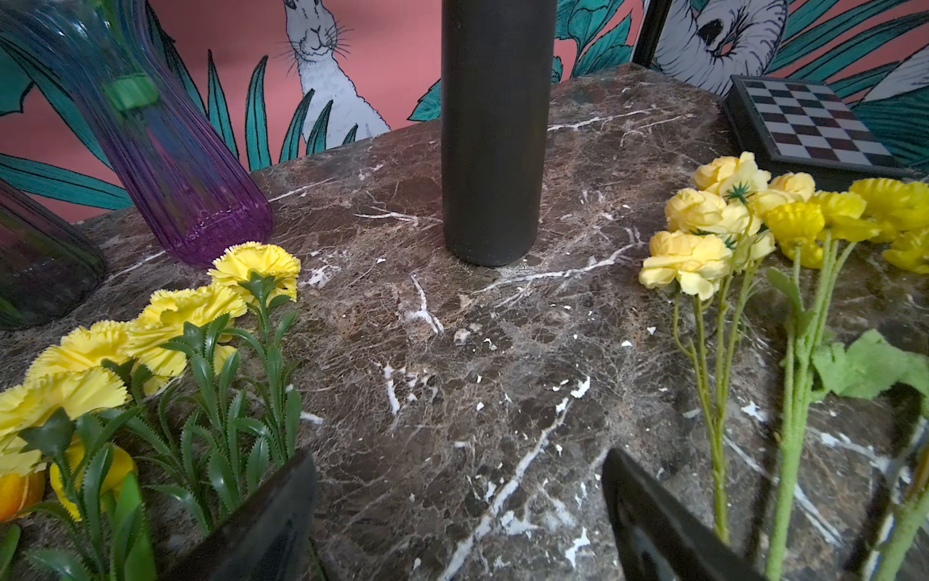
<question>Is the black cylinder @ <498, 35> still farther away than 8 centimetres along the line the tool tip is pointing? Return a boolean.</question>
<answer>True</answer>
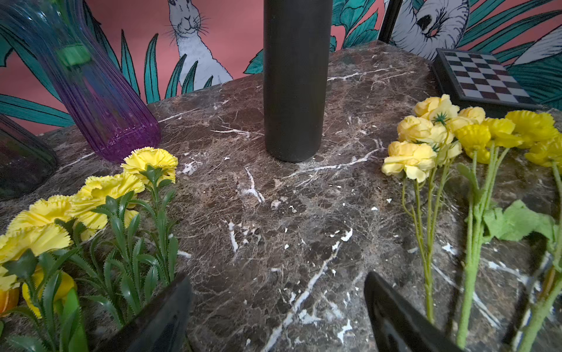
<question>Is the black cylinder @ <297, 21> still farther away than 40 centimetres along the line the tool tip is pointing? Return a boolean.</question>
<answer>False</answer>
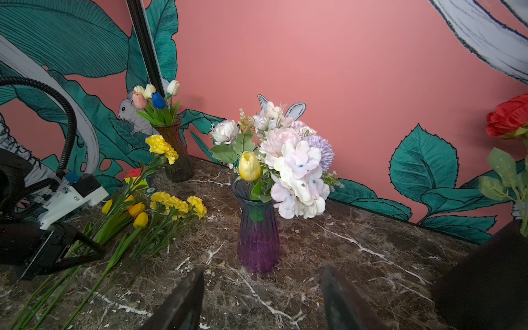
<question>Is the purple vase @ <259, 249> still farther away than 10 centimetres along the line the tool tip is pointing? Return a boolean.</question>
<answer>True</answer>
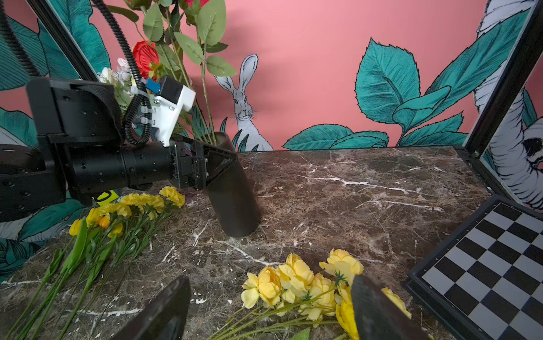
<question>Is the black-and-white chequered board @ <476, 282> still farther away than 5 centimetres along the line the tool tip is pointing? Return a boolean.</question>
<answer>True</answer>
